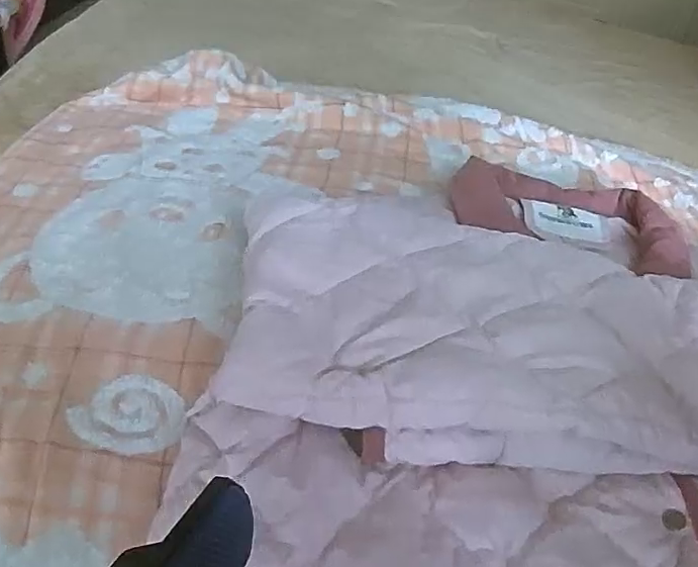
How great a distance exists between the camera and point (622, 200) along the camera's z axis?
58.7 cm

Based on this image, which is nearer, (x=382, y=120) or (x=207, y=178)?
(x=207, y=178)

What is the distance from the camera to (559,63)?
1.11 meters

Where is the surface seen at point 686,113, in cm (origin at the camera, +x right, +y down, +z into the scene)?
(62.0, -33.4, 102.0)

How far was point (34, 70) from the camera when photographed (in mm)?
786

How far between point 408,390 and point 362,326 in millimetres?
53

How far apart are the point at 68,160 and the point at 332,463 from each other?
437 millimetres

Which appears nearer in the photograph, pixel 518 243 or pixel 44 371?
pixel 44 371

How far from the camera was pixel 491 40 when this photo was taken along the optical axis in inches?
44.69

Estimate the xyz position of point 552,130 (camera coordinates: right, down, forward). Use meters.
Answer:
(0.250, -0.196, 0.741)

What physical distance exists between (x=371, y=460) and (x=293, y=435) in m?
0.04

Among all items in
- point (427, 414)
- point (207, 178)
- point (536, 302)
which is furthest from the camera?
point (207, 178)

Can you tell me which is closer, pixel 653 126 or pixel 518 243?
pixel 518 243

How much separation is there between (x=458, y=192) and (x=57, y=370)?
0.36 meters

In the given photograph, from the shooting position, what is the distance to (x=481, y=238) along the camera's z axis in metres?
0.43

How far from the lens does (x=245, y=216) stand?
49.1 cm

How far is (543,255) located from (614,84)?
2.721 ft

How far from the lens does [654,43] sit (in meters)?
1.50

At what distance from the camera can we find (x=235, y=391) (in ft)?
1.11

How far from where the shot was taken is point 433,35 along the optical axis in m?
1.10

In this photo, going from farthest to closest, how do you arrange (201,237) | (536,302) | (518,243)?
1. (201,237)
2. (518,243)
3. (536,302)

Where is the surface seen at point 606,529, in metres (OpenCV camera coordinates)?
(0.136, 0.135, 0.298)

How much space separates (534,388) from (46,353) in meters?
0.32
